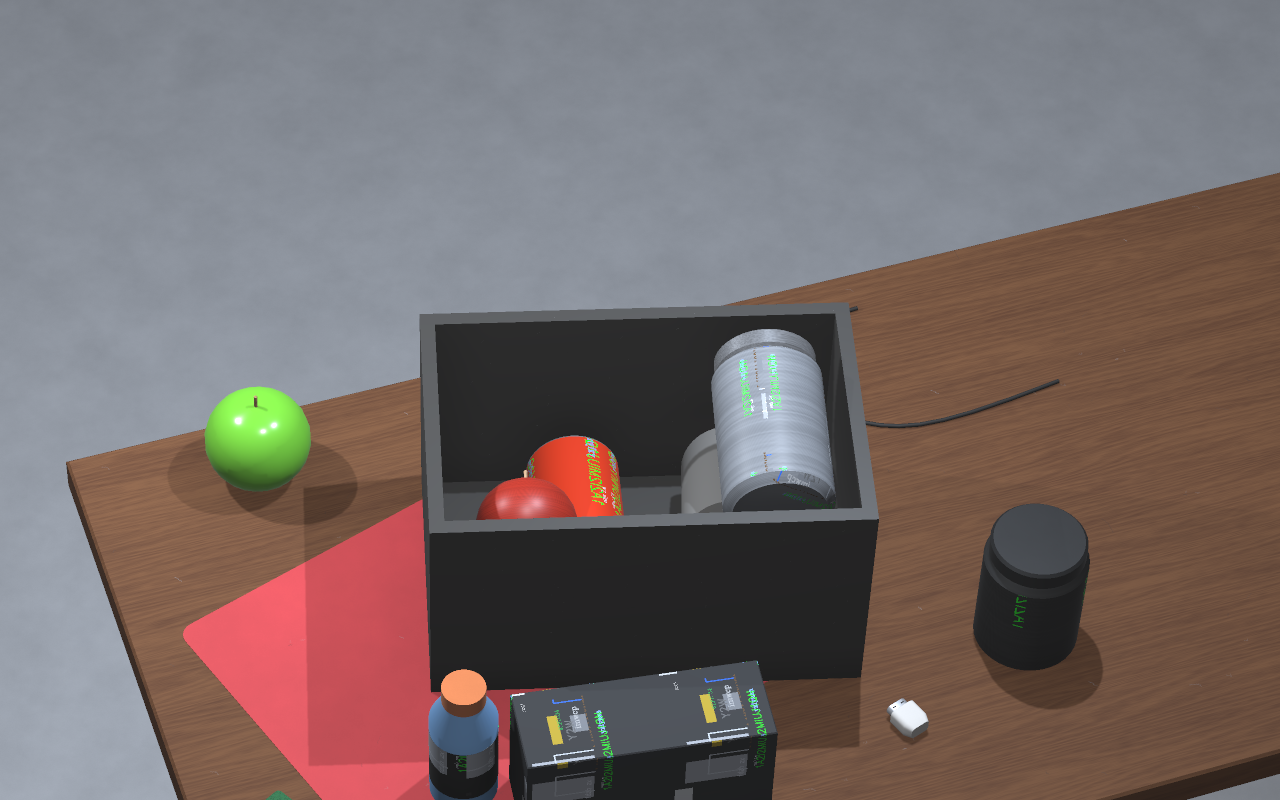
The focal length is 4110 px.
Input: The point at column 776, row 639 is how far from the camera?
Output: 9.3 ft
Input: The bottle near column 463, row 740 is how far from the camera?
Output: 8.9 ft
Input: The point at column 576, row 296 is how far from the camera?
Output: 13.3 ft
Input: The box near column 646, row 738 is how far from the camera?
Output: 8.9 ft
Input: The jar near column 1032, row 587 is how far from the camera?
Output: 9.2 ft
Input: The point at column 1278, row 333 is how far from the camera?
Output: 10.2 ft
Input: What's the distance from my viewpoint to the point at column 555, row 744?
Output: 8.9 ft
